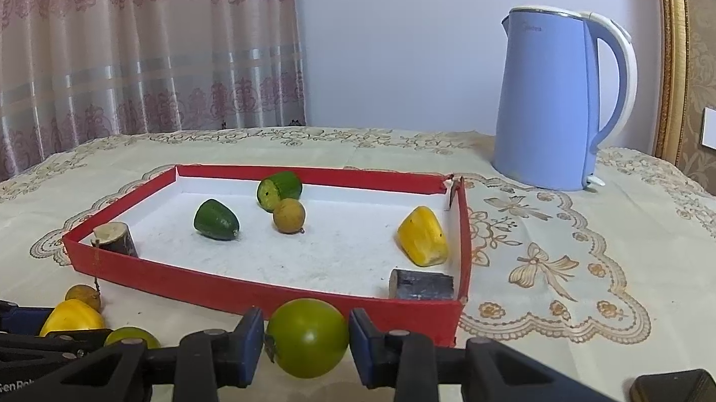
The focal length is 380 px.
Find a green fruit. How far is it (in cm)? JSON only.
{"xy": [307, 338], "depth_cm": 12.4}
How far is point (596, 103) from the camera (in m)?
0.345
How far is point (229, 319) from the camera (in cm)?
23.5
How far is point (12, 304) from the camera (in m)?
0.181
